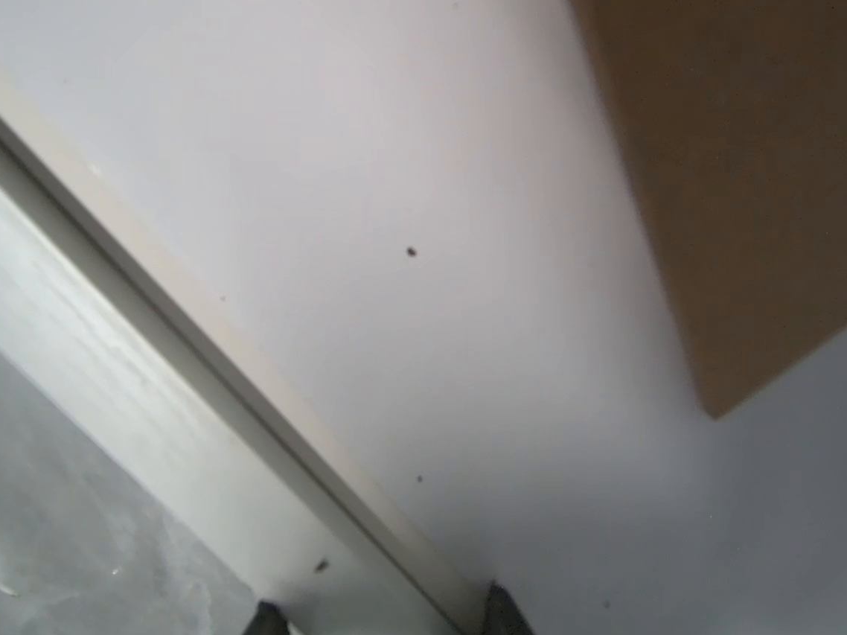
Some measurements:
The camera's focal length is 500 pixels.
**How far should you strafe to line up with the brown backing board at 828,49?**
right 7 cm

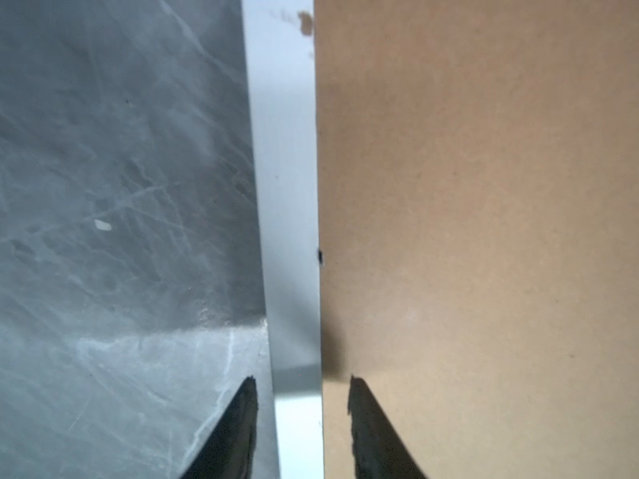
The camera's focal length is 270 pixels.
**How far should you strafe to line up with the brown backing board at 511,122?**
right 7 cm

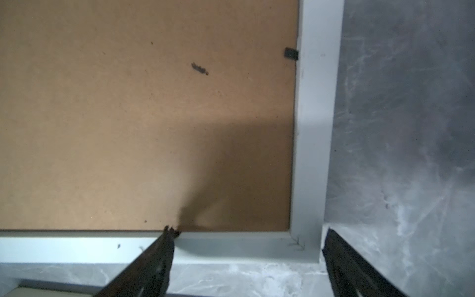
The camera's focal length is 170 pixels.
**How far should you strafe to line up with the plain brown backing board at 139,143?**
left 6 cm

